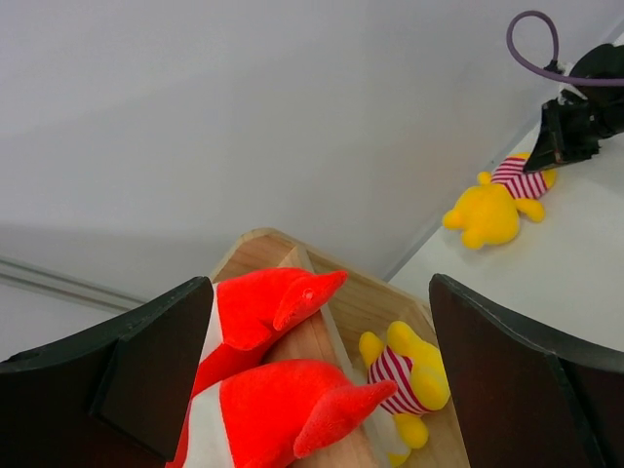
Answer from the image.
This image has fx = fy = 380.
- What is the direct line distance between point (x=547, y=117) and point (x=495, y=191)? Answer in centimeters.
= 14.1
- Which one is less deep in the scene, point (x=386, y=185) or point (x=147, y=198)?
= point (x=147, y=198)
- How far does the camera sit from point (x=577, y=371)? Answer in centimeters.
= 6.3
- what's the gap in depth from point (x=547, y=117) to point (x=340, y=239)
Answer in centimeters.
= 22.7
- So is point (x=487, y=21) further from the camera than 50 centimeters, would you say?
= yes
